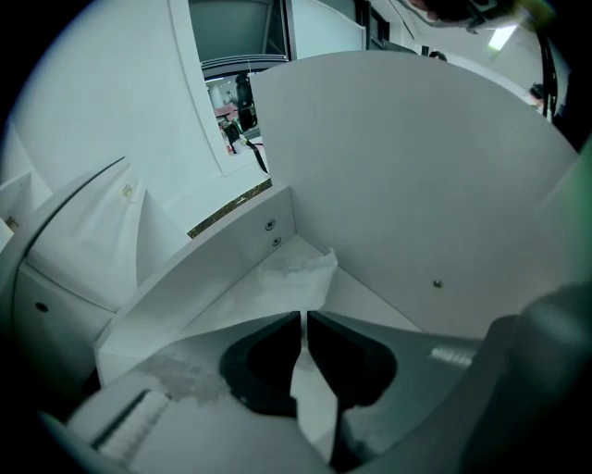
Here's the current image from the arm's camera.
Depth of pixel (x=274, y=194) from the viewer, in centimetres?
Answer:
14 centimetres.
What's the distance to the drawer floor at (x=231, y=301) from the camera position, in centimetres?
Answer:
Around 16 centimetres.
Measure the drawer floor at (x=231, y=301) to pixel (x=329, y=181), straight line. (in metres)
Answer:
It's about 0.17 metres.
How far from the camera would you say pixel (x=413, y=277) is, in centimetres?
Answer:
9 centimetres or so.
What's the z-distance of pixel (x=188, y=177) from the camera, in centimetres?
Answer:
Approximately 70 centimetres.
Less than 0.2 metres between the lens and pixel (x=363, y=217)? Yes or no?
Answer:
Yes.
